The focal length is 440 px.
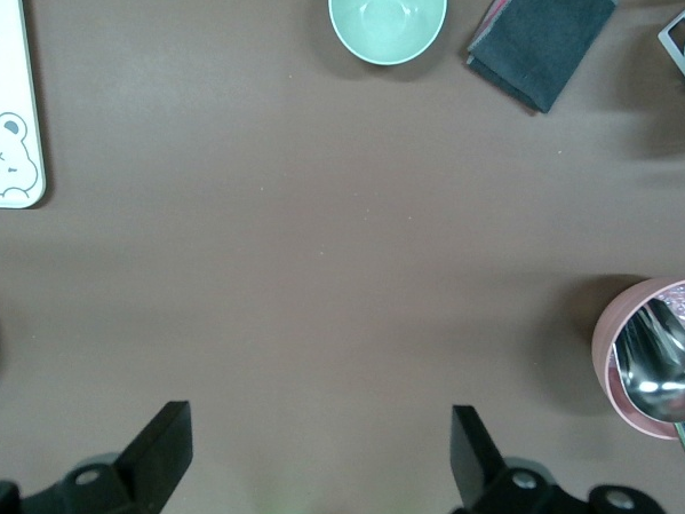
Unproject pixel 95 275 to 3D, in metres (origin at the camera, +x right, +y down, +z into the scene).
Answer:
(-0.314, 0.023, 0.567)

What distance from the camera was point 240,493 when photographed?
635 millimetres

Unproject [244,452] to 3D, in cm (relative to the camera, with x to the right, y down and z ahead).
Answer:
(-13.7, 27.3, 62.0)

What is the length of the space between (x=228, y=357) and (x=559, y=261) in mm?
445

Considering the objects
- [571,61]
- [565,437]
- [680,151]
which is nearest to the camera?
[571,61]

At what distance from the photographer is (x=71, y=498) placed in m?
0.10

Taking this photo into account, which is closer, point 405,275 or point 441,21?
point 441,21

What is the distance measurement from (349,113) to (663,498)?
69.4cm

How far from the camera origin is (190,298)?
1.874 ft

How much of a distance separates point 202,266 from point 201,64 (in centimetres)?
23.9

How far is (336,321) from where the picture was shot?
0.57 m

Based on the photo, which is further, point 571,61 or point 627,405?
point 627,405

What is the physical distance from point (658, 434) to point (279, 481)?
48.9cm

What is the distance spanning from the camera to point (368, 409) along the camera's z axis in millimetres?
601

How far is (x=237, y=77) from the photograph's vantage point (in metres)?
0.51

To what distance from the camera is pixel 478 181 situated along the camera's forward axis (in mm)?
530

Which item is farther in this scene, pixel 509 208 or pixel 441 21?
pixel 509 208

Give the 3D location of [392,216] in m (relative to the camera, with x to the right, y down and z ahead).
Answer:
(0.062, -0.049, 0.542)

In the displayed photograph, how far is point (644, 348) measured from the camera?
1.675 feet

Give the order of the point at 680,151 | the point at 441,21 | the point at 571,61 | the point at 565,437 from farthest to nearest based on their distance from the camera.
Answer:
the point at 565,437
the point at 680,151
the point at 571,61
the point at 441,21

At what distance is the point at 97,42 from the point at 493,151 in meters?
0.47

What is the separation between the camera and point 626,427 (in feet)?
1.96

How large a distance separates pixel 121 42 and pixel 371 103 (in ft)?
0.96
